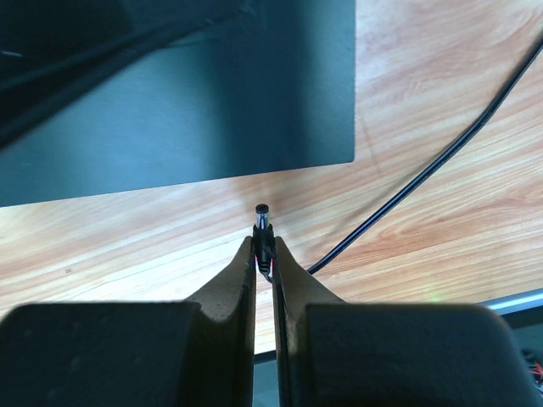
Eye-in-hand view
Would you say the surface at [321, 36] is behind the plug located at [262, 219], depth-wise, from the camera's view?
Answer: No
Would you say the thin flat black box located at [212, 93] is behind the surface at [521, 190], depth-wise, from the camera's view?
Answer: No
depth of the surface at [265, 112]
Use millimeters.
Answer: 102 mm
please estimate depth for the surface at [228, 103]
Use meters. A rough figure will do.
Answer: 0.10 m
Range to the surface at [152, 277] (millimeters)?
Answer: 179 mm
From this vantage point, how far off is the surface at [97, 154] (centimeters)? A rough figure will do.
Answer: 11 cm
